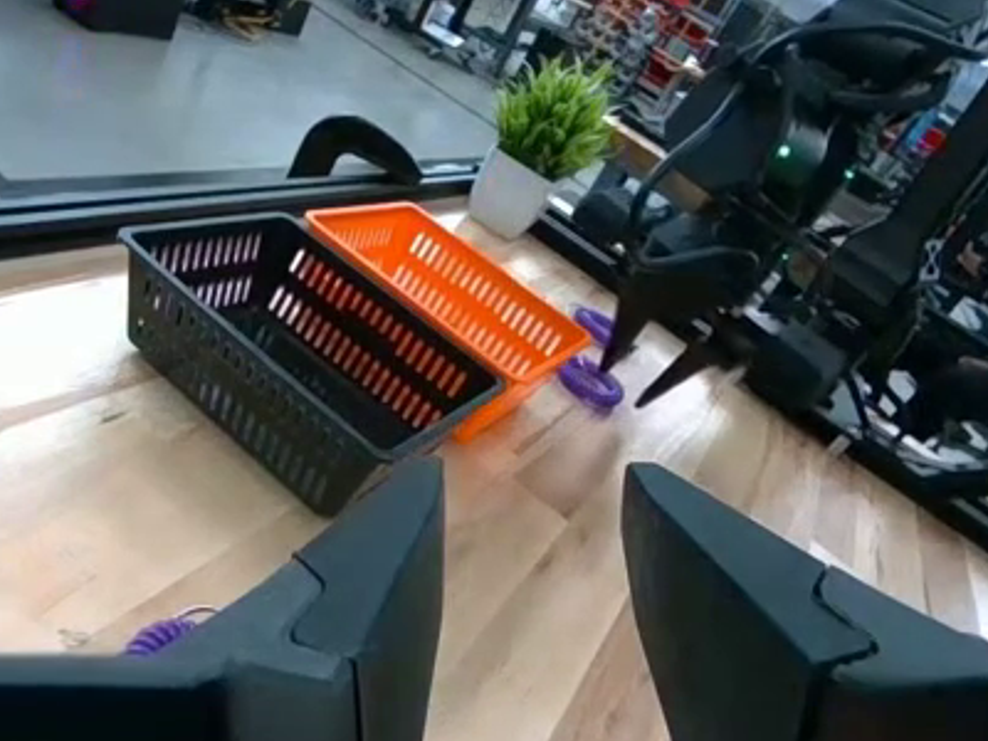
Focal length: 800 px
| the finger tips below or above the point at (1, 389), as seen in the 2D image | below |
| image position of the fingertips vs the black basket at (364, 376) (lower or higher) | lower |
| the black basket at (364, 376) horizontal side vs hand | left |
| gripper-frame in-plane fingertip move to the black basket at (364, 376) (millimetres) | left 71, then down 94 |
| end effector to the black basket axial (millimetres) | 296 |
